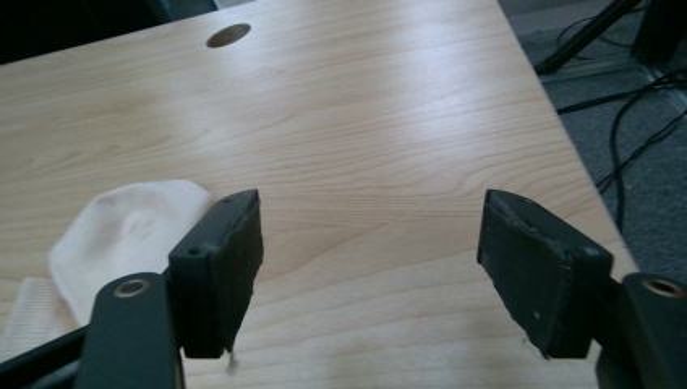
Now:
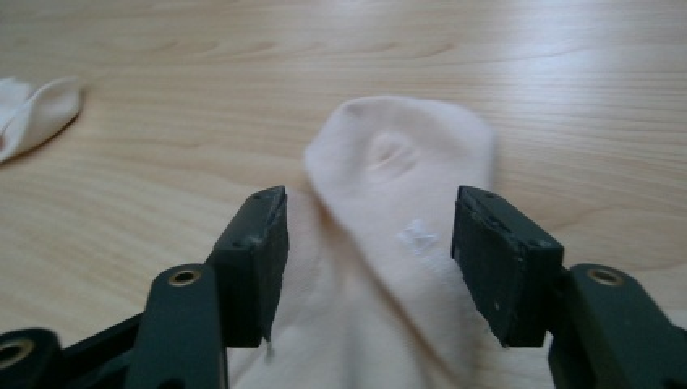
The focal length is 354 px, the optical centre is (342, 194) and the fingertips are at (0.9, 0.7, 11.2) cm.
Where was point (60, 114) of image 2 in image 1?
out of view
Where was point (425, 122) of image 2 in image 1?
[161, 198]
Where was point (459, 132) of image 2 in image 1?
[183, 200]
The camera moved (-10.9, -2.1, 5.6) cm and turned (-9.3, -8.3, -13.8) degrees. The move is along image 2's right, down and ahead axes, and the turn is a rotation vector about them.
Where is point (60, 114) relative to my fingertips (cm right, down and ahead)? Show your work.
Match in image 1: out of view, so can't triangulate
Estimated depth ≈ 23.7 cm
Right of the camera ≈ -19.1 cm
Down from the camera ≈ -5.4 cm
Offset = (right, down, depth) − fingertips = (-19.1, -5.4, 23.7) − (0.9, 0.7, 11.2) = (-20.0, -6.1, 12.5) cm
Would the fingertips close on that exact spot? no
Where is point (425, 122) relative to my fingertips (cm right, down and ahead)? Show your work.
Match in image 1: (161, 198)
Lens distortion: small
Without the rotation = (161, 198) rotated by (9.3, 8.3, 13.8) degrees = (229, 106)
Parallax in x = 229 − 425 = -196 px
Pixels from centre = 229 − 342 = -113 px
Depth = (focal length × move right − pixels from centre × move ahead) ÷ parallax = (354 × (-10.9) − (-113) × 5.6) ÷ (-196) = (-3858.6 − (-632.8)) ÷ (-196) = -3225.8 ÷ (-196) = 16.5 cm
Right of the camera = (x − centre x) × depth ÷ focal length = (425 − 342) × 16.5 ÷ 354 = 3.9 cm
Down from the camera = (y − centre y) × depth ÷ focal length = (122 − 194) × 16.5 ÷ 354 = -3.4 cm
Offset = (right, down, depth) − fingertips = (3.9, -3.4, 16.5) − (0.9, 0.7, 11.2) = (3.0, -4.1, 5.3) cm
Would the fingertips close on that exact spot? no
